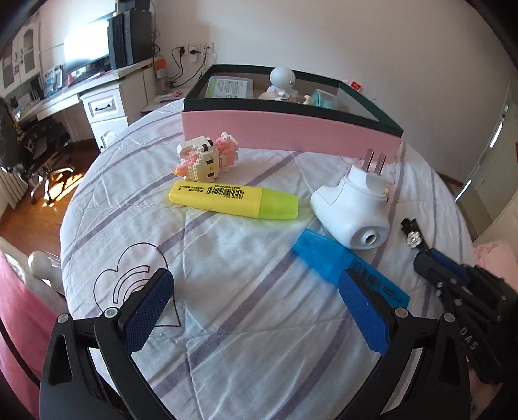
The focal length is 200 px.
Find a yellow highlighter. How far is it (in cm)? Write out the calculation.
Pixel: (251, 202)
Edge pixels: (170, 190), (298, 208)
Size in pixels = √((298 − 170)² + (208 − 190)²) = 129 px
True size ≈ 10.2 cm
Distance from the camera = focal length × true size ÷ size in pixels = 200 × 10.2 ÷ 129 = 15.8 cm
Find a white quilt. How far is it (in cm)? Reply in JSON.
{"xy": [258, 337], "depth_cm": 9.6}
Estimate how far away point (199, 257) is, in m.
0.126
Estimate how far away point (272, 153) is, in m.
0.210
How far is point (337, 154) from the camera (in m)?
0.224
